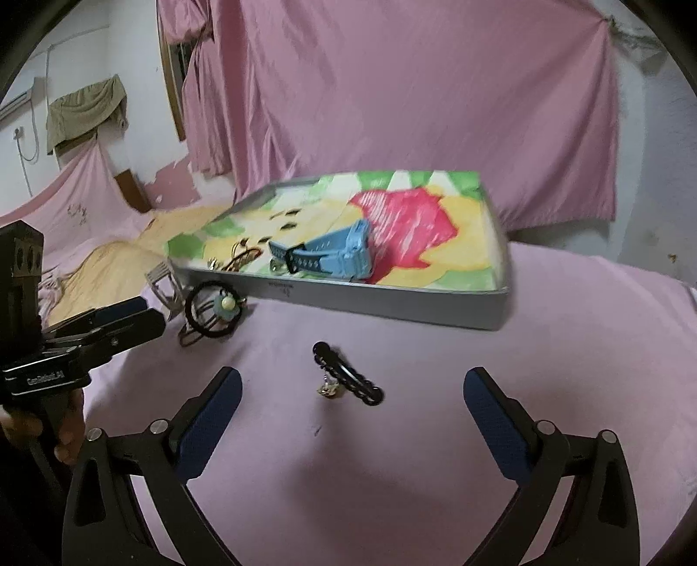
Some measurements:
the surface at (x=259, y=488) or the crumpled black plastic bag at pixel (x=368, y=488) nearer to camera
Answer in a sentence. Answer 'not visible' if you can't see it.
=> not visible
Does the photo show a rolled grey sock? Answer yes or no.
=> No
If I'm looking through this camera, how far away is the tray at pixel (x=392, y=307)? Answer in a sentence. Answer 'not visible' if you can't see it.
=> The camera depth at the tray at pixel (x=392, y=307) is 7.2 inches.
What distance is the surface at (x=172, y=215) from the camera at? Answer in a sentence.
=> From the lens, the surface at (x=172, y=215) is about 64.1 inches away.
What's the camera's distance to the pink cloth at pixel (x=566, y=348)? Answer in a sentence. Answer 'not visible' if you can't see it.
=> The range from the camera to the pink cloth at pixel (x=566, y=348) is 5.7 inches.
